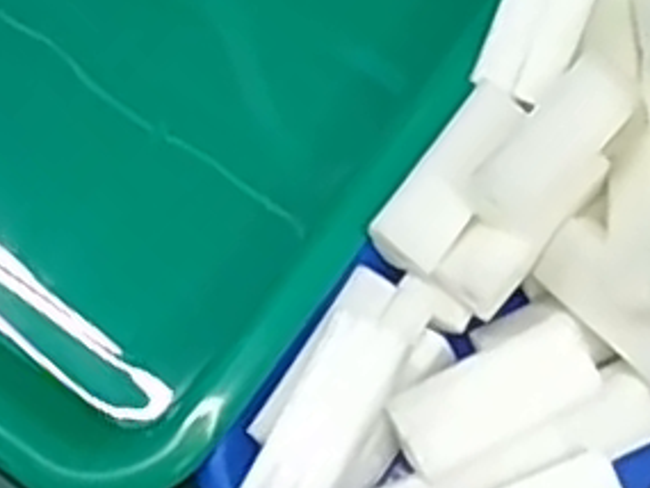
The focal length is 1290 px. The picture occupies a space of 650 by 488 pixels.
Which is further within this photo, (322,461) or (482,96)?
(482,96)

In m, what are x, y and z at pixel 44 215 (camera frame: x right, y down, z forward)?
(-0.100, -0.010, 0.478)

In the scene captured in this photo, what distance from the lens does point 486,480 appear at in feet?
0.923

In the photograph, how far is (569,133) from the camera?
0.284 m

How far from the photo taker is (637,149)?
28.9 centimetres

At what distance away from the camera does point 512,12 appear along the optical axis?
0.297 metres

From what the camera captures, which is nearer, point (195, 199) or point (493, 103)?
point (493, 103)

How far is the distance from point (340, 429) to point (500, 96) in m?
0.086

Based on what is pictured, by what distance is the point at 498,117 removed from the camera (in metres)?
0.293

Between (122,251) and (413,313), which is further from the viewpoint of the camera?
(122,251)

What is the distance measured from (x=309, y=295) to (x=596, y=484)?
3.01 inches

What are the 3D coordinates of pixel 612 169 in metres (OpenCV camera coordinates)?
(0.067, -0.017, 0.293)

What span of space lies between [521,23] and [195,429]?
4.64 inches

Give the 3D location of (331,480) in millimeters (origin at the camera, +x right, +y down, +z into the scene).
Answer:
(2, 48, 264)

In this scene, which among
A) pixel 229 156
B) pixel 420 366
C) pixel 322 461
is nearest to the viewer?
pixel 322 461

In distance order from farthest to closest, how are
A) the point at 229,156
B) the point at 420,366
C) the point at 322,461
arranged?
the point at 229,156 > the point at 420,366 > the point at 322,461

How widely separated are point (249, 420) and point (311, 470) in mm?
24

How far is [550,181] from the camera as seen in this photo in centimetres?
28.3

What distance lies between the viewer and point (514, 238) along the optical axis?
0.932ft

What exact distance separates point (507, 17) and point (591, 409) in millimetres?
93

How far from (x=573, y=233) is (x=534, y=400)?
0.038 metres

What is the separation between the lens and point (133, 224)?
48.3cm

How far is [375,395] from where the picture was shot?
0.268 m
